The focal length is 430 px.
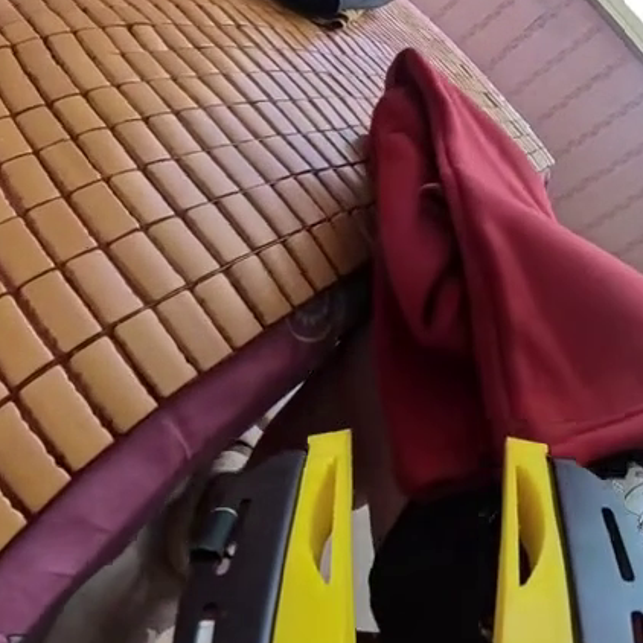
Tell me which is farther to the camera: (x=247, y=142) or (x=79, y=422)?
(x=247, y=142)

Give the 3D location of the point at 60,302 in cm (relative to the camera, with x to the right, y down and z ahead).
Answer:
(-10.7, -1.3, 16.5)

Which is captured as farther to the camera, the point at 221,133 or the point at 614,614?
the point at 221,133

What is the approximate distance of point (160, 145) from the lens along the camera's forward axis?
24.0cm

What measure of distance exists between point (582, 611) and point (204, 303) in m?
0.190

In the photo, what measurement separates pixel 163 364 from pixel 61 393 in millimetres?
44

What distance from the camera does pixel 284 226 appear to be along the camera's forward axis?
255mm

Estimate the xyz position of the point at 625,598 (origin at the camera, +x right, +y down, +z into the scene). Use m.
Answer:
(0.053, 0.048, 0.052)

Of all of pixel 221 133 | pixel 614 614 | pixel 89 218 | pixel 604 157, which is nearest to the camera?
pixel 614 614

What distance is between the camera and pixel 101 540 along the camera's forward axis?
157mm

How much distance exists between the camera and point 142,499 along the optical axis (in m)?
0.176

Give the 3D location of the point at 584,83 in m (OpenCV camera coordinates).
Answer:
(0.795, -0.862, 1.190)

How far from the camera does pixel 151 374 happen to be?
17.4 centimetres

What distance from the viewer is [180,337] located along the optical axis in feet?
0.622

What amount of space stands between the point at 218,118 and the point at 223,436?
20.4 centimetres

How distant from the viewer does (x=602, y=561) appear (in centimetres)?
6.1

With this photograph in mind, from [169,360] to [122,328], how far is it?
0.024m

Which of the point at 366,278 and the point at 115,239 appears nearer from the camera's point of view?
the point at 115,239

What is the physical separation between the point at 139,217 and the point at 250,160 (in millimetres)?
92

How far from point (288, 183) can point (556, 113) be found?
141.8 cm

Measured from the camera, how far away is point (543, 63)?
124.0 cm

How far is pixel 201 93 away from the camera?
0.288m

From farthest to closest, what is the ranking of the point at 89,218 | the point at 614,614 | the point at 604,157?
1. the point at 604,157
2. the point at 89,218
3. the point at 614,614
